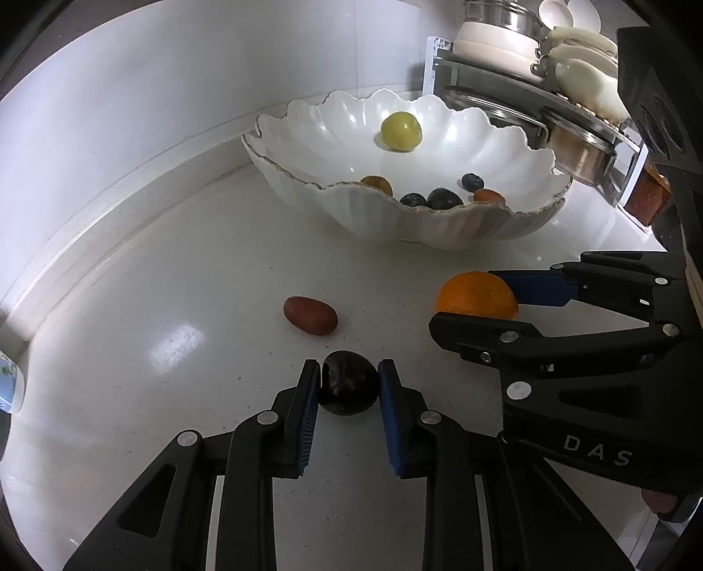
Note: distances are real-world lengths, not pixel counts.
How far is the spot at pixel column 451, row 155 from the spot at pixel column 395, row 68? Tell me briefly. Close to 263 millimetres.
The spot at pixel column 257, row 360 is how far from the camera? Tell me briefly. Close to 140 millimetres.
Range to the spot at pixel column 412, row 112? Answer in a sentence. It's 277 millimetres away.
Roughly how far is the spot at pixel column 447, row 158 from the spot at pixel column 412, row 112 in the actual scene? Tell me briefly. Roughly 81 millimetres in a straight line.
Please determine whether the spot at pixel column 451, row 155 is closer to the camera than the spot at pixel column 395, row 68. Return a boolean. True
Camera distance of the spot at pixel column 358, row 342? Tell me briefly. Roughly 147 millimetres.
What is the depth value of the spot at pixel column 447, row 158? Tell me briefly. Roughly 269 millimetres.
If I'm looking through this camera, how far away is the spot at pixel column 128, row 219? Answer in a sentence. Its depth is about 207 millimetres.
